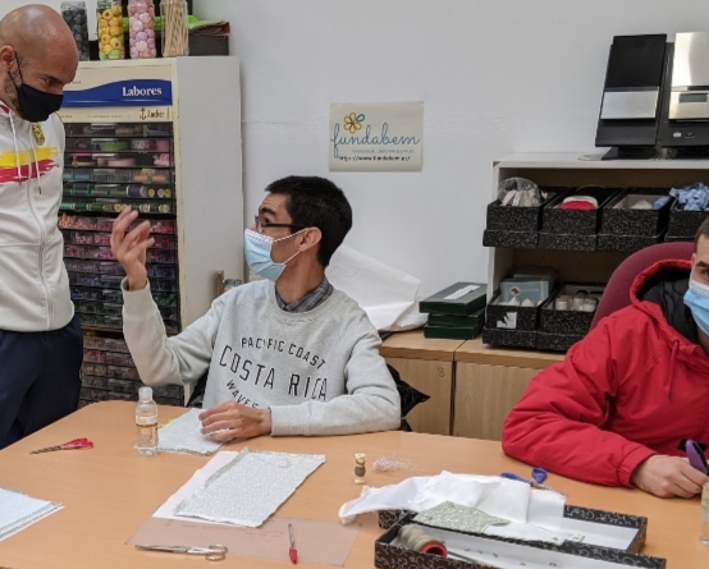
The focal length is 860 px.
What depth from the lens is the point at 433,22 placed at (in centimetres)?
319

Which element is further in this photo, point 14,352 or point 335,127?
point 335,127

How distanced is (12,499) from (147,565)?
0.39 metres

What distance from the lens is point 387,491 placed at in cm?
154

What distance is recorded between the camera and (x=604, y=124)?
9.09 feet

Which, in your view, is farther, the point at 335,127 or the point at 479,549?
the point at 335,127

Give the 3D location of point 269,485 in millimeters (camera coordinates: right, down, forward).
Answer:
(-165, 390, 1659)

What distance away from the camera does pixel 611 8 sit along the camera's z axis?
2.98 m

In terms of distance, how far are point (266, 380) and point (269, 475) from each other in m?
0.48

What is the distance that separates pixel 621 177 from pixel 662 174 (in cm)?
14

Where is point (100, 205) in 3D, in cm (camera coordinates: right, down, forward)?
(-98, -31, 329)

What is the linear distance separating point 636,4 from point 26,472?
244cm

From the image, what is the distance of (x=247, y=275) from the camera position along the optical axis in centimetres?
357

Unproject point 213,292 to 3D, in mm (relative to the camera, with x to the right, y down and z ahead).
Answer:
(-550, 30, 3328)

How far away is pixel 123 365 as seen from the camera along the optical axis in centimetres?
334

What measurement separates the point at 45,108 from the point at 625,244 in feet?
5.77

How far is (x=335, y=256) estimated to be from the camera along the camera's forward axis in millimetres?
3301

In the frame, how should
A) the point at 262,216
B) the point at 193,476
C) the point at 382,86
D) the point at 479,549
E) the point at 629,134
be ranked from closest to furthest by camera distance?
the point at 479,549 < the point at 193,476 < the point at 262,216 < the point at 629,134 < the point at 382,86

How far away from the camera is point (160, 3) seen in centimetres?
318

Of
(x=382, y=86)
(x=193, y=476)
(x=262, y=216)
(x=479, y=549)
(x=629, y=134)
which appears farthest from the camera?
(x=382, y=86)

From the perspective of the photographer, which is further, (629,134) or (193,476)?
(629,134)

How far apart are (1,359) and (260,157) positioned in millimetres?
1515

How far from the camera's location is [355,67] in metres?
3.33
